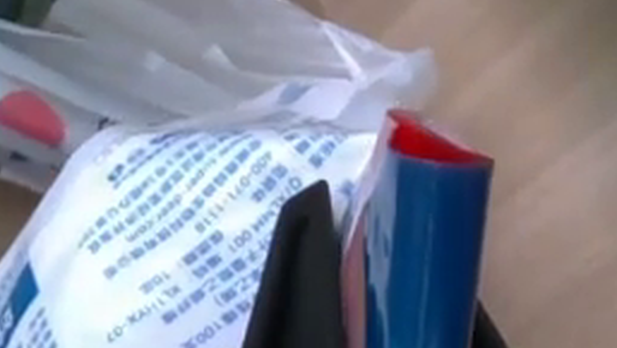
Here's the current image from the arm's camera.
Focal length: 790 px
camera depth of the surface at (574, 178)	45.0 cm
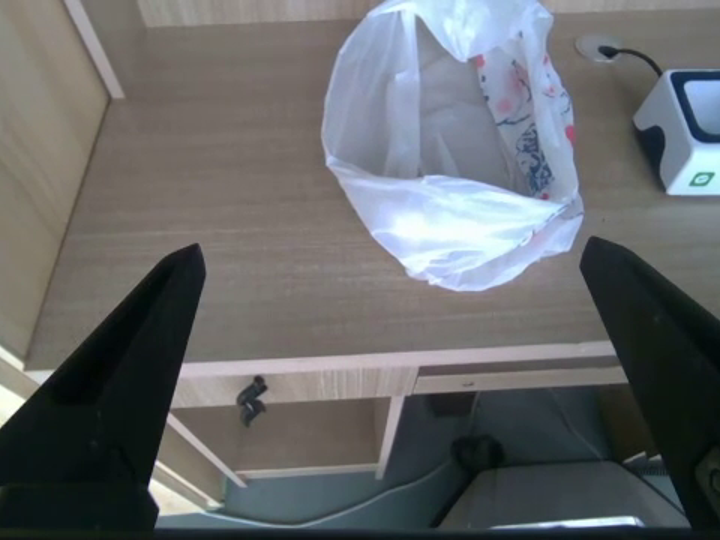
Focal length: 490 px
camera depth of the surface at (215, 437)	77.1 cm
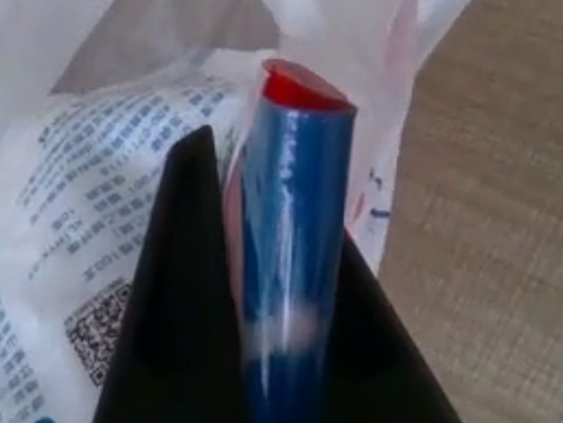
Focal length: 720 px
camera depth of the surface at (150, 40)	24.3 cm
